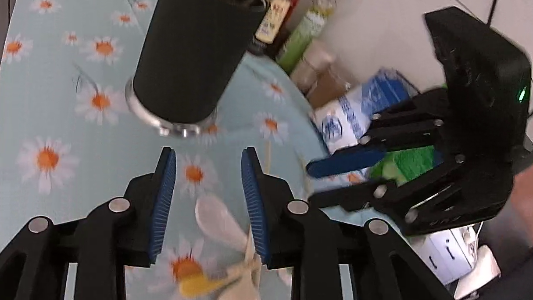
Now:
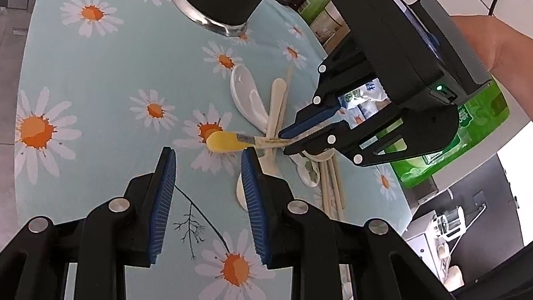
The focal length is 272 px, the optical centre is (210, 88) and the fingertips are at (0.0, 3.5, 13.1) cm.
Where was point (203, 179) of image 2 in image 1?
out of view
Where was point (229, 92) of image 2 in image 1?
[196, 223]
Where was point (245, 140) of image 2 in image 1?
[218, 279]
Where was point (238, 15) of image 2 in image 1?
[202, 109]
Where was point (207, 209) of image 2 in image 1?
out of view
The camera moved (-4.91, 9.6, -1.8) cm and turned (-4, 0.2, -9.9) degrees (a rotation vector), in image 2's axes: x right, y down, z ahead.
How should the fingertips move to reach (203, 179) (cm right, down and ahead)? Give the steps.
In image 1: out of view, so can't triangulate
Depth ≈ 18.8 cm
Right of the camera ≈ -0.5 cm
Down from the camera ≈ 6.6 cm
Offset = (right, down, depth) - fingertips = (-0.5, 6.6, 18.8) - (0.0, 3.5, 13.1) = (-0.5, 3.1, 5.7) cm
Would the fingertips close on that exact spot? no
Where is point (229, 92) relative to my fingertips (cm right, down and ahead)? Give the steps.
In image 1: (196, 223)
Lens distortion: too large to triangulate
Depth ≈ 26.7 cm
Right of the camera = (x - centre x) * depth / focal length = (229 - 210) * 26.7 / 272 = 1.9 cm
Down from the camera = (y - centre y) * depth / focal length = (92 - 88) * 26.7 / 272 = 0.4 cm
Offset = (right, down, depth) - fingertips = (1.9, 0.4, 26.7) - (0.0, 3.5, 13.1) = (1.9, -3.1, 13.6) cm
Would the fingertips close on that exact spot? no
